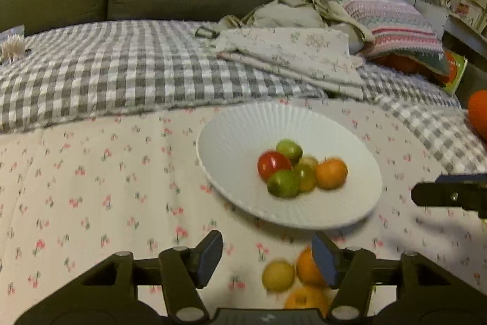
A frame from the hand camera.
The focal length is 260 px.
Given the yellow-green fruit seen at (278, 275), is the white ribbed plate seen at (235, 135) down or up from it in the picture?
Up.
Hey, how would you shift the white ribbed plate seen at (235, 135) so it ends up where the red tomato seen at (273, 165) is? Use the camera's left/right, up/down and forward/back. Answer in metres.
0.05m right / 0.04m down / 0.04m back.
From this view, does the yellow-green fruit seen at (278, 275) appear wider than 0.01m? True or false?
True.
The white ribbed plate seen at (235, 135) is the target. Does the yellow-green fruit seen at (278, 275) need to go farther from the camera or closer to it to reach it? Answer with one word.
Farther.
